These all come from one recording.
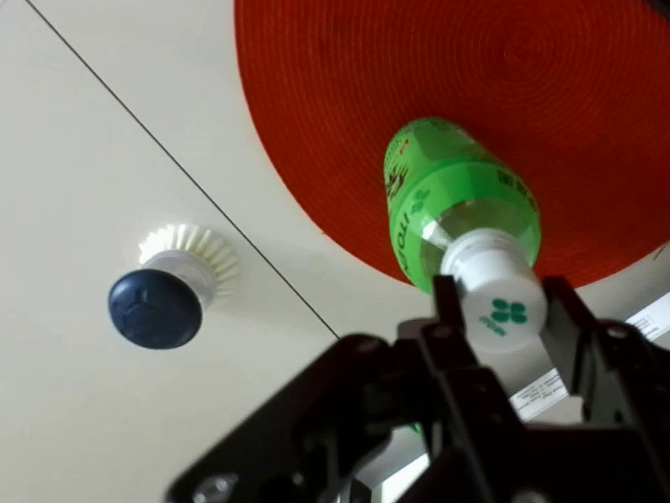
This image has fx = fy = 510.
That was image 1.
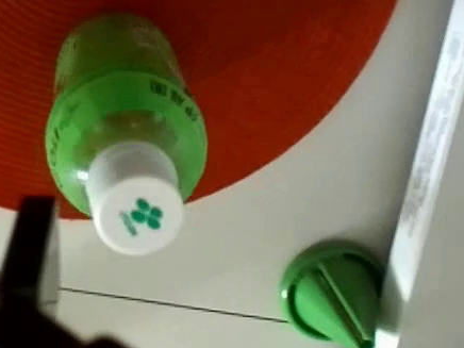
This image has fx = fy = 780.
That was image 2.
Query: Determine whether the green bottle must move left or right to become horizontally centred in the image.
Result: Right
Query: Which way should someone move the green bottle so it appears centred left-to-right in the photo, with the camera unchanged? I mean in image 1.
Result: Left
